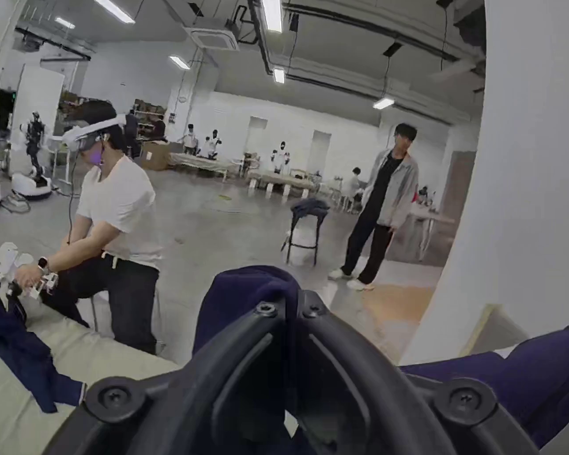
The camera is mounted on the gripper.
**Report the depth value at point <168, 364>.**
717 millimetres.

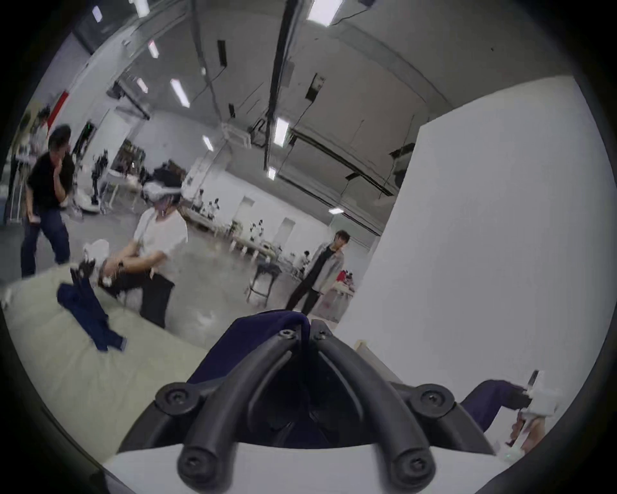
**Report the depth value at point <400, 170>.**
3017 millimetres.

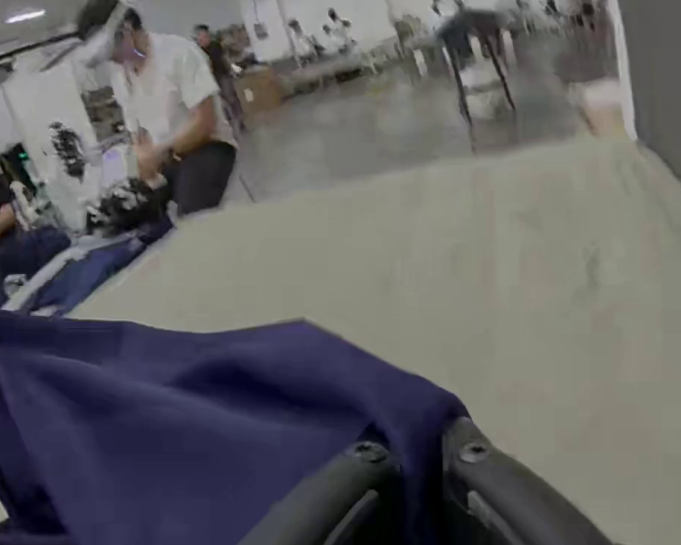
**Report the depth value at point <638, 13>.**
491 millimetres.

